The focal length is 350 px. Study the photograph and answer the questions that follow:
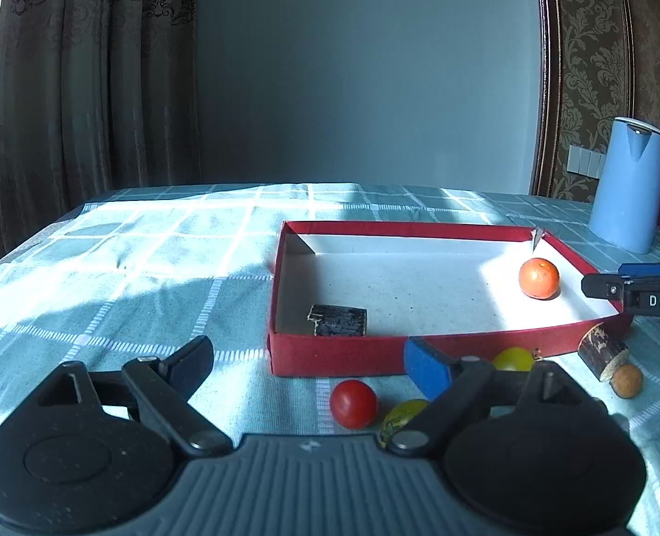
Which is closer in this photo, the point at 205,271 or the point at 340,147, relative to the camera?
the point at 205,271

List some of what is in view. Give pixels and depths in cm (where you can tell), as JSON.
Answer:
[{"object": "tabletop", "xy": [157, 259], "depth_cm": 32.6}, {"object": "glossy red cherry tomato", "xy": [353, 403], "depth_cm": 16.7}, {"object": "dark wooden block", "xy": [336, 319], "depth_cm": 20.7}, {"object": "small brown nut-like fruit", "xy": [627, 380]}]

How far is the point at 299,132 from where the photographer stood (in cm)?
114.2

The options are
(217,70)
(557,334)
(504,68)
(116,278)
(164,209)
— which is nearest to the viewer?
(557,334)

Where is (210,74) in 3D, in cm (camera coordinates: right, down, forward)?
(-43.9, -72.1, 108.6)

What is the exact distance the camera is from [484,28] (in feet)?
2.818

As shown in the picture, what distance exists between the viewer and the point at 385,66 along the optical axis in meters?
0.994

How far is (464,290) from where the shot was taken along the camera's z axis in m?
0.305

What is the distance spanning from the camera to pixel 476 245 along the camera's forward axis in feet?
1.231

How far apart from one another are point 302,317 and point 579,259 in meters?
0.305

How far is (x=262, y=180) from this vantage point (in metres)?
1.240

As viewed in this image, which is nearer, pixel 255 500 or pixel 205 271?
pixel 255 500

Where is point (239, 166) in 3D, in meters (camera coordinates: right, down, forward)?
(-0.338, -0.381, 1.229)

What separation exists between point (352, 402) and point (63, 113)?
2.891ft

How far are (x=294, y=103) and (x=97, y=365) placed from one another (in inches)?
43.86

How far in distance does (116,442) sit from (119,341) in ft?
0.647

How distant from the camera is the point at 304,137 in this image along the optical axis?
1147 millimetres

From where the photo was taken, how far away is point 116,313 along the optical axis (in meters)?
0.242
